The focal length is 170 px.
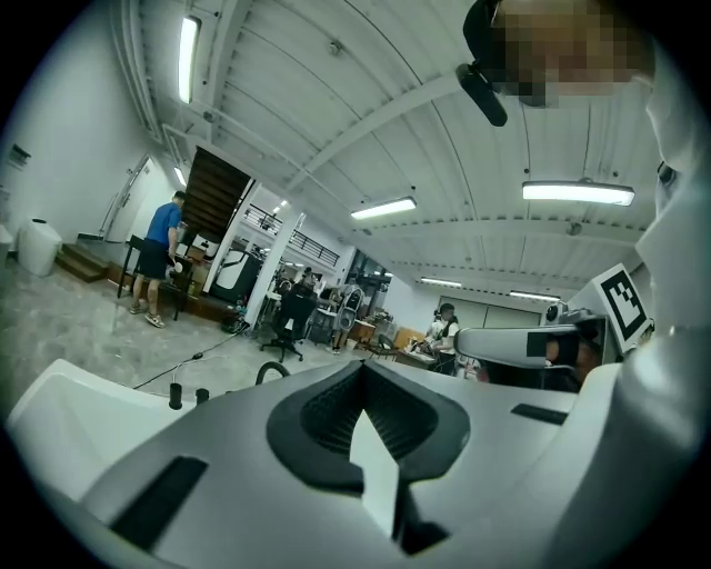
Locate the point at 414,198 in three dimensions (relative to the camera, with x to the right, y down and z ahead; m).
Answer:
(0.846, -1.166, 2.205)

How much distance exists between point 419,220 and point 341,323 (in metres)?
2.51

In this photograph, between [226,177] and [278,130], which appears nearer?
[278,130]

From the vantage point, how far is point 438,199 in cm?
203.4

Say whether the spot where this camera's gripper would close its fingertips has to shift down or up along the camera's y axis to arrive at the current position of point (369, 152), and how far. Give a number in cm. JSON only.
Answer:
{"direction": "up", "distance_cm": 157.8}

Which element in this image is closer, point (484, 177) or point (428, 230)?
point (484, 177)

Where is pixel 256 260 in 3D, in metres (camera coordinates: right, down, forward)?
(-1.967, -0.365, 3.001)

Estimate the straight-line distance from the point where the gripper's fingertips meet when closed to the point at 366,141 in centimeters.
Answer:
220.3

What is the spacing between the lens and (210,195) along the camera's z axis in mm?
2671

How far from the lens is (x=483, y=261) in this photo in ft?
9.73

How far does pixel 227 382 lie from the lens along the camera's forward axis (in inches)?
45.90

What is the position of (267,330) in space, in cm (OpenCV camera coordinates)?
(-174.0, 101.0, 297.8)

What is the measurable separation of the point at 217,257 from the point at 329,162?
2472 millimetres

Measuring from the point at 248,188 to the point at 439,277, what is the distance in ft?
16.64

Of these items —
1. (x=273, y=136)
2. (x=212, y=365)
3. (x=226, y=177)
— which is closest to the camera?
(x=212, y=365)

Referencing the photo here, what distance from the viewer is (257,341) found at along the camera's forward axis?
2.32 metres

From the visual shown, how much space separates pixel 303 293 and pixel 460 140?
2.55 metres

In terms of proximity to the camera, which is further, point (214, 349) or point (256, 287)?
point (256, 287)

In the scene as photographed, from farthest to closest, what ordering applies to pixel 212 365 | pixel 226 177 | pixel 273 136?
pixel 226 177 → pixel 273 136 → pixel 212 365

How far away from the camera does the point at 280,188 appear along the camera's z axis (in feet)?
8.89

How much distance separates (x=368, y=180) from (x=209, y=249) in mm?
3179

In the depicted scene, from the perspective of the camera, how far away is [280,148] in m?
1.99

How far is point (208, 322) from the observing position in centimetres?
204.4

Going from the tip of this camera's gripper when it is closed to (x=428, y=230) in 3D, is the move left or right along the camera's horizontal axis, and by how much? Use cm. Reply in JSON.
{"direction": "right", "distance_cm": 122.9}

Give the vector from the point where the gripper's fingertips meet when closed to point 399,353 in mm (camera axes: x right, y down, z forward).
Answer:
(562, 936, 1955)

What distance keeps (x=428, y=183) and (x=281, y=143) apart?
2111mm

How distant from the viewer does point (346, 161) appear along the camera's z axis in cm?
199.8
